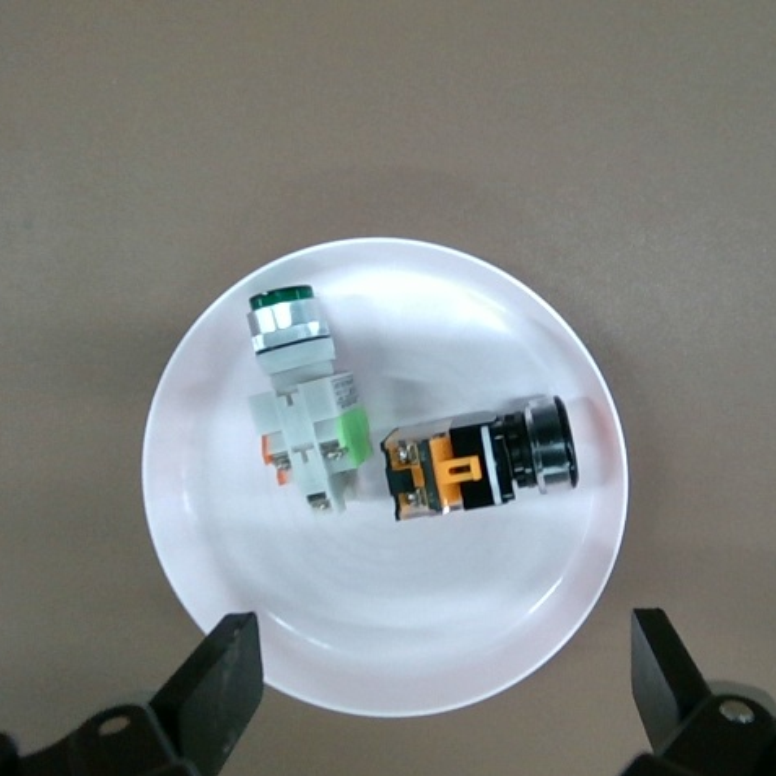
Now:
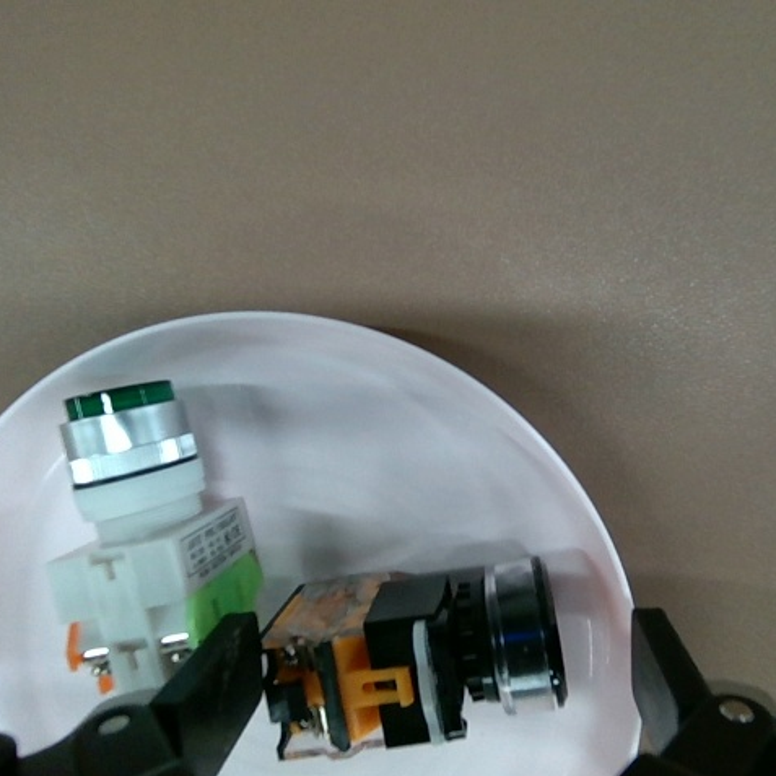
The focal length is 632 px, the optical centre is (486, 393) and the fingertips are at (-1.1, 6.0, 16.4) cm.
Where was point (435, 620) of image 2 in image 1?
[494, 427]
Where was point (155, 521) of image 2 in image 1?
[309, 373]
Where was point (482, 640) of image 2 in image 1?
[524, 442]
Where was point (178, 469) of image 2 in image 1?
[320, 341]
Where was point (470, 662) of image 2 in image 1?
[517, 457]
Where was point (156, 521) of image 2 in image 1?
[310, 373]
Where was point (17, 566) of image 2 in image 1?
[203, 420]
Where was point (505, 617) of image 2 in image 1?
[538, 428]
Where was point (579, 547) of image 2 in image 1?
[585, 395]
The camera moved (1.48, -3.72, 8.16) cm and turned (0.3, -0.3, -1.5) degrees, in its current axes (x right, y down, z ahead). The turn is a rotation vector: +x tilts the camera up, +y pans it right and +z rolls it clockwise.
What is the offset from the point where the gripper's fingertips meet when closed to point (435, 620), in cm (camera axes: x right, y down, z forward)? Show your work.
Match in image 1: (494, 427)
Lens distortion: small
With the camera's turn undone = (494, 427) rotated by (-0.3, 0.3, 1.5) degrees = (496, 431)
Shift in y = 431 - 620 = -189 px
Pixels from centre = 431 - 393 = 38 px
Depth = (focal length * move down - pixels from centre * move ahead) / shift = (632 * (-3.72) - 38 * 8.16) / (-189) = (-2351.04 - 310.08) / (-189) = -2661.12 / (-189) = 14.1 cm
Right of the camera = (x - centre x) * depth / focal length = (435 - 486) * 14.1 / 632 = -1.1 cm
Down from the camera = (y - centre y) * depth / focal length = (620 - 393) * 14.1 / 632 = 5.1 cm
Offset = (right, down, depth) - fingertips = (-1.1, 5.1, 14.1) - (-1.1, 6.0, 16.4) = (0.0, -0.9, -2.3) cm
Is that point where the fingertips would close? maybe
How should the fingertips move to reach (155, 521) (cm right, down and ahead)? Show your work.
Match in image 1: (309, 373)
Lens distortion: small
With the camera's turn undone = (309, 373) rotated by (-0.3, 0.3, 1.5) degrees = (313, 372)
Shift in x = 313 - 155 = 158 px
Pixels from centre = 313 - 486 = -173 px
Depth = (focal length * move right - pixels from centre * move ahead) / shift = (632 * 1.48 - (-173) * 8.16) / 158 = (935.36 - (-1411.68)) / 158 = 2347.04 / 158 = 14.9 cm
Right of the camera = (x - centre x) * depth / focal length = (155 - 486) * 14.9 / 632 = -7.8 cm
Down from the camera = (y - centre y) * depth / focal length = (521 - 393) * 14.9 / 632 = 3.0 cm
Offset = (right, down, depth) - fingertips = (-7.8, 3.0, 14.9) - (-1.1, 6.0, 16.4) = (-6.7, -3.0, -1.5) cm
Is that point where the fingertips would close? no
